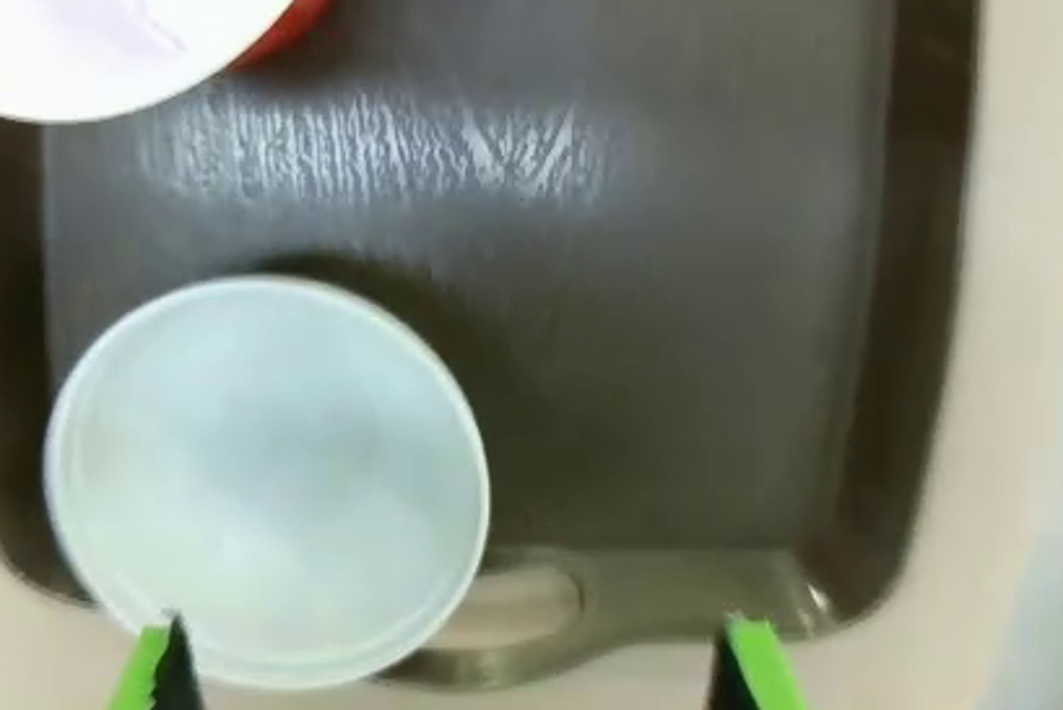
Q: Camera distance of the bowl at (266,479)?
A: Looks like 10.7 inches.
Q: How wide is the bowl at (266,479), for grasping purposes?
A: Around 4.6 inches, I'd say.
